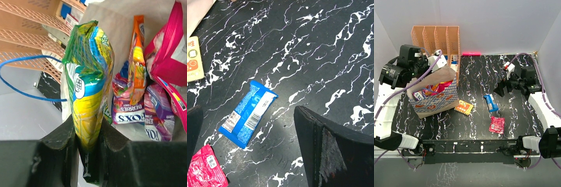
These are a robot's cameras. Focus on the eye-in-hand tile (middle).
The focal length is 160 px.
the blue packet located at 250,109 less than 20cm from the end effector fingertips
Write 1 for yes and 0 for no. 1
